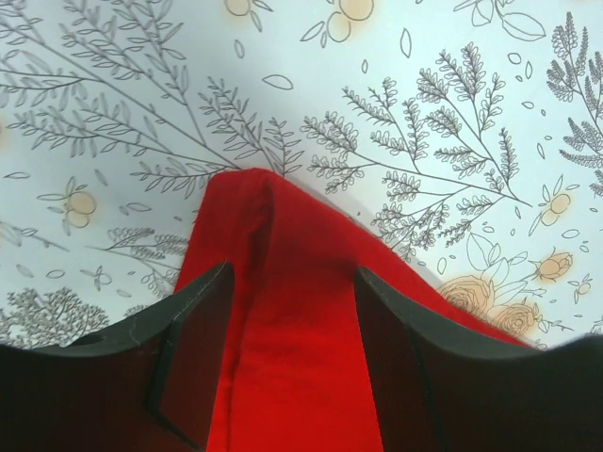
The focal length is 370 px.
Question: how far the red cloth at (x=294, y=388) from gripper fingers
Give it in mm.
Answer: 78 mm

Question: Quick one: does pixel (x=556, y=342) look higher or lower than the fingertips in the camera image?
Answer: lower

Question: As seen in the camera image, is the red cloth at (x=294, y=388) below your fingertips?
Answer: yes

